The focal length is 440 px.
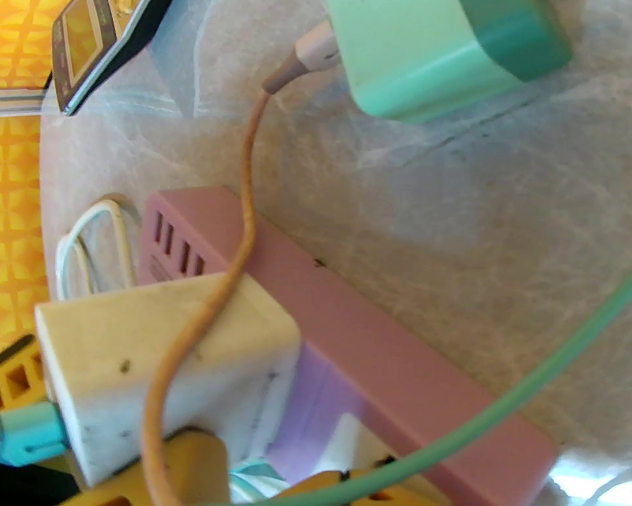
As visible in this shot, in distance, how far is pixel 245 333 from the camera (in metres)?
0.10

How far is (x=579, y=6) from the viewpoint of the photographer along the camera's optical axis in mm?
75

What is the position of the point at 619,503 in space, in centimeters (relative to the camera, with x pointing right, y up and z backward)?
(7.7, -6.5, -7.5)

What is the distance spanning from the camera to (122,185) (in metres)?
0.26

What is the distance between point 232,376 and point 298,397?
0.02 meters

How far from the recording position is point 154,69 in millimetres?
218

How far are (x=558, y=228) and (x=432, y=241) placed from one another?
34 millimetres

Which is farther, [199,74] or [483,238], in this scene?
[199,74]

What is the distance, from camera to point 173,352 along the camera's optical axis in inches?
3.18

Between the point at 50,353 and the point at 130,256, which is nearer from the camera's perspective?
the point at 50,353

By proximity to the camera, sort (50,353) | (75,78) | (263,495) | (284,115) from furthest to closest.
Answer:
(75,78) > (263,495) > (284,115) > (50,353)

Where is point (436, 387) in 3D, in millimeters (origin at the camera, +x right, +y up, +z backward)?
(29, -33, -100)

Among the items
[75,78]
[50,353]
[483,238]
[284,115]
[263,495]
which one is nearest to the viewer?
[50,353]

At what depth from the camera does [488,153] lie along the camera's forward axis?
0.10m

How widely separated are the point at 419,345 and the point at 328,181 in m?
0.06

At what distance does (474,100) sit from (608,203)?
1.51 inches

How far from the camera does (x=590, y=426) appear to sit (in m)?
0.08

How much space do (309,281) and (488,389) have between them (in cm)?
5.9

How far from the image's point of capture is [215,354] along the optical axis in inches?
3.47

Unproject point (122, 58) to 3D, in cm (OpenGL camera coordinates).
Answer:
(-11.0, 11.0, -20.9)

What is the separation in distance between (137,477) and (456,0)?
0.12 m

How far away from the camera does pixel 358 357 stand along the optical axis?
0.336 feet
